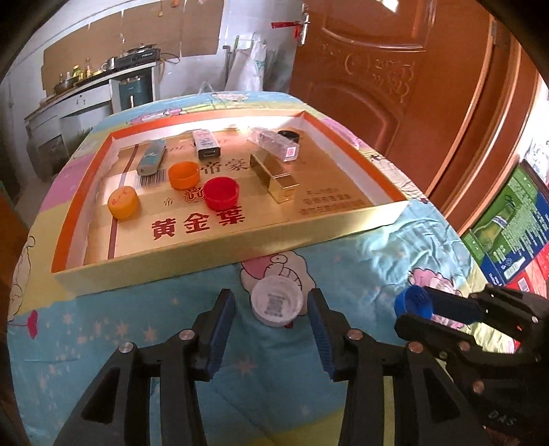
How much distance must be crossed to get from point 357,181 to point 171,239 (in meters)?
0.205

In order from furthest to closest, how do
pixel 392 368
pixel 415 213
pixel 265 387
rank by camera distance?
pixel 415 213 > pixel 265 387 > pixel 392 368

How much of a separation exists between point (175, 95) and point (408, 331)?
6.906ft

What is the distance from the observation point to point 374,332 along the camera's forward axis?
0.397ft

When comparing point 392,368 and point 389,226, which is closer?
point 392,368

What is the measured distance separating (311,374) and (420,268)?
14.1 cm

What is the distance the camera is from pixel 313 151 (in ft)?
0.847

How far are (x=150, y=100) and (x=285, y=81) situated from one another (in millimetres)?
1009

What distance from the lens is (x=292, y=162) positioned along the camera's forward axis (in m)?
0.229

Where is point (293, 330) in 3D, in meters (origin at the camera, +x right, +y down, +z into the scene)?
(0.012, 0.054, 0.118)

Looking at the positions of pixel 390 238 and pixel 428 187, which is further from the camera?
pixel 428 187

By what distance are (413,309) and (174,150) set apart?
0.951 feet

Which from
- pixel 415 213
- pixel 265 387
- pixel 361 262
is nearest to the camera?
pixel 265 387

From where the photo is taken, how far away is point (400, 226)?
19.3cm

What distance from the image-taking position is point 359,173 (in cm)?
22.3

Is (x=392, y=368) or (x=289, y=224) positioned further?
(x=289, y=224)

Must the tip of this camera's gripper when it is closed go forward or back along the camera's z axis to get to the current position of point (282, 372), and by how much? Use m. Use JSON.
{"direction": "back", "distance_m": 0.029}

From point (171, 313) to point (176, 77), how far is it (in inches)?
79.32

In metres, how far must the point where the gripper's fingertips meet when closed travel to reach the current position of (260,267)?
0.021

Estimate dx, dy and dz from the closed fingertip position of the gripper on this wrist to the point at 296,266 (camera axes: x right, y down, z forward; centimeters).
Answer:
(1.7, -1.6, 1.6)

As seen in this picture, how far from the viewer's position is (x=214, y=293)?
4.97 inches

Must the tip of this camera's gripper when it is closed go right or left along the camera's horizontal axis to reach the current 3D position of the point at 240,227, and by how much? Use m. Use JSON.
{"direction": "left", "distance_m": 0.024}

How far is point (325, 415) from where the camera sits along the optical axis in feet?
0.281

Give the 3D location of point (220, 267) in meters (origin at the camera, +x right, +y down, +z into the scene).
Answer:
(-0.035, 0.018, 0.138)

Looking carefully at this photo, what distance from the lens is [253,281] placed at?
0.134 meters

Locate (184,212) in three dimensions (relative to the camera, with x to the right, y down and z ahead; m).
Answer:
(-0.073, -0.023, 0.162)

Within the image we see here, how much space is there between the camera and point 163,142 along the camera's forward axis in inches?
8.50
